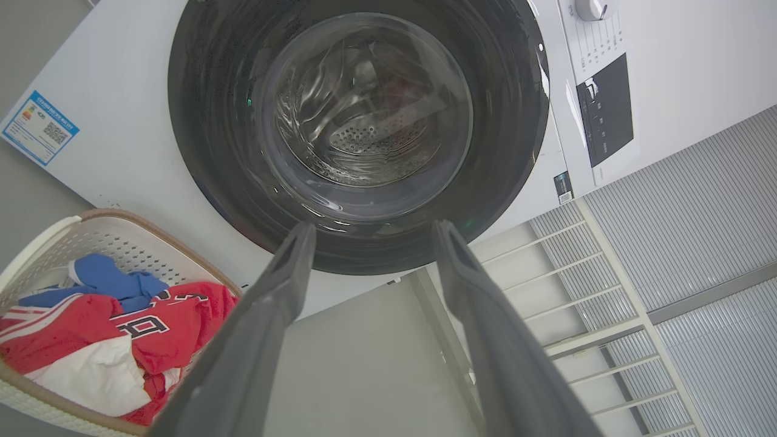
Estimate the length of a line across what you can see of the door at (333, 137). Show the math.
Physical size ≈ 48.9 cm
Edge pixels: (175, 137), (541, 137)
Size in the image = 541 - 175 = 366 px
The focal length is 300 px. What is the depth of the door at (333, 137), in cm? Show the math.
Depth = focal length · physical size / size in the image = 300 · 48.9 / 366 = 40.1 cm
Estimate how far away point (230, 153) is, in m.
0.41
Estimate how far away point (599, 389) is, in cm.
179.9
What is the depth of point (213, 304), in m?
0.48
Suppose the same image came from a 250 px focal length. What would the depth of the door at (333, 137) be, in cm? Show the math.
Depth = focal length · physical size / size in the image = 250 · 48.9 / 366 = 33.4 cm
